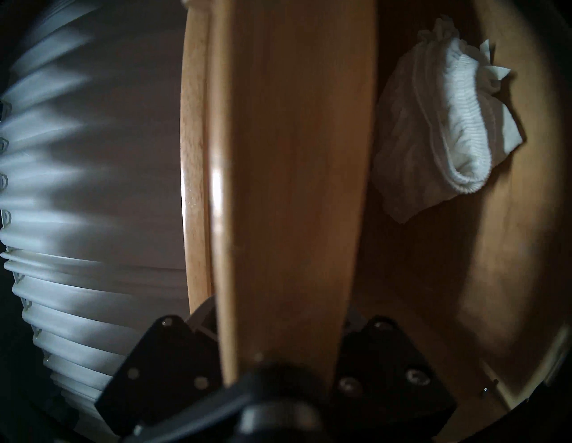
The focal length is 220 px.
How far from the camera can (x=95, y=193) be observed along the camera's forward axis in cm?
84.8

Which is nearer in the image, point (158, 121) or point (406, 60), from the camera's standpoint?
point (406, 60)

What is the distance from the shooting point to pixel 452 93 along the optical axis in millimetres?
114

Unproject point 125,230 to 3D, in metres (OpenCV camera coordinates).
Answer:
(-0.686, 0.046, 0.884)

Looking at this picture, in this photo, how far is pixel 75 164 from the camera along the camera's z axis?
0.820 meters

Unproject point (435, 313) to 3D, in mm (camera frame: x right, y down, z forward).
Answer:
(147, 89, 188)

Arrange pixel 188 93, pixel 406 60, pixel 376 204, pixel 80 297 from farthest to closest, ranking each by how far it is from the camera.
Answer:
pixel 80 297 > pixel 376 204 > pixel 406 60 > pixel 188 93

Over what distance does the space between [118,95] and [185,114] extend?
1038 mm

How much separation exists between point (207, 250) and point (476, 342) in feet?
0.683

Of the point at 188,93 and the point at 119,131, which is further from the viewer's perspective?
the point at 119,131

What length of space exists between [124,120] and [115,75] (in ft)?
0.697

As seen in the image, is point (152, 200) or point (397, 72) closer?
point (397, 72)

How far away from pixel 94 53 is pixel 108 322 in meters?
1.282

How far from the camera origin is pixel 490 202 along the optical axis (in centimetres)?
13.6

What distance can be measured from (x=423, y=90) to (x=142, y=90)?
1016 mm

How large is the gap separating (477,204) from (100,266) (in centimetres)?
126.2

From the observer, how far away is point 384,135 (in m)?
0.187

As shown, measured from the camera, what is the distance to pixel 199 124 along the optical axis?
3.93 inches

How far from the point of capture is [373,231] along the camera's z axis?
319 millimetres

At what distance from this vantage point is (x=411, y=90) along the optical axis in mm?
144

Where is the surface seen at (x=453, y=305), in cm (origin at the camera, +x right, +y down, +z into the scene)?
(14.9, 7.4, 16.8)

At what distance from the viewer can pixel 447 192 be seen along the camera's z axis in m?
0.148

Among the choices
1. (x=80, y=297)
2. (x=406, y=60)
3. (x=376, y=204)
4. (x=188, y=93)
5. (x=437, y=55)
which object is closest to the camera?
(x=188, y=93)
